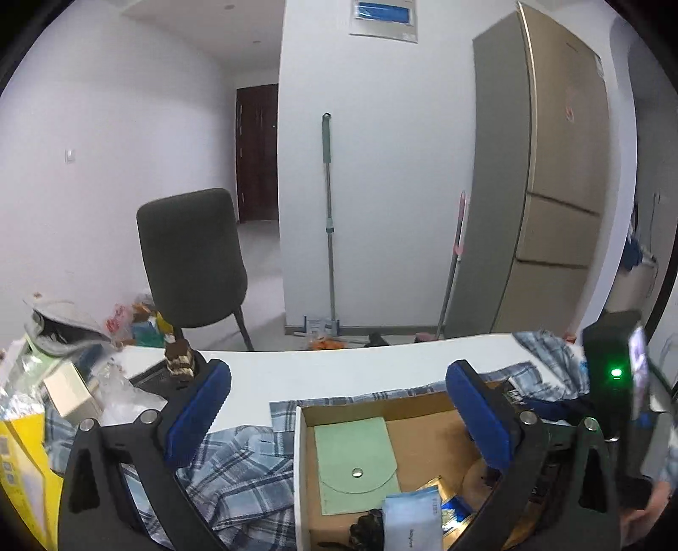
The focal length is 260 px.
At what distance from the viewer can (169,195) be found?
193.4 cm

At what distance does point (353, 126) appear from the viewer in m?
1.02

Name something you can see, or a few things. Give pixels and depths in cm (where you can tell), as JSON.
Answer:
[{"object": "light blue packet", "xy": [411, 521]}, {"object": "fridge", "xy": [550, 170]}, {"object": "blue plaid shirt", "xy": [238, 475], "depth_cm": 17.1}, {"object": "green pouch", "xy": [355, 457], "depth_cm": 20.0}, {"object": "dark chair", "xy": [195, 259], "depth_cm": 81.1}]

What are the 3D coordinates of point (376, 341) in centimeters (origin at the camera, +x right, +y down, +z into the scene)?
(20.9, 31.2, 142.3)

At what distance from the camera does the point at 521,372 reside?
0.983ft

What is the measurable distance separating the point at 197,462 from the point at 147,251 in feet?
2.65

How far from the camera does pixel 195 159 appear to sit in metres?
2.29

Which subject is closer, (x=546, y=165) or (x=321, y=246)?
(x=546, y=165)

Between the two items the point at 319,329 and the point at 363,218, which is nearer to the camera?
the point at 363,218

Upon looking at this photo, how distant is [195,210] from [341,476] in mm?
822

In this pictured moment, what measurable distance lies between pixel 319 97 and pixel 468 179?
81.4cm

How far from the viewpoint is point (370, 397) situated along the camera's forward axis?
0.28 m

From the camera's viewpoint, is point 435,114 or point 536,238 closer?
point 536,238

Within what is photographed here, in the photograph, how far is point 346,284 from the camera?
1.38 metres

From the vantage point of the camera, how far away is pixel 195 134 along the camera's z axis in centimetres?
218.5

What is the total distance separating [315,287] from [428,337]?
65.5 centimetres

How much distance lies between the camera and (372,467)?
19.1 centimetres

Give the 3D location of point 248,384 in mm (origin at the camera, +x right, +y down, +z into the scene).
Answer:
(-113, 124, 298)
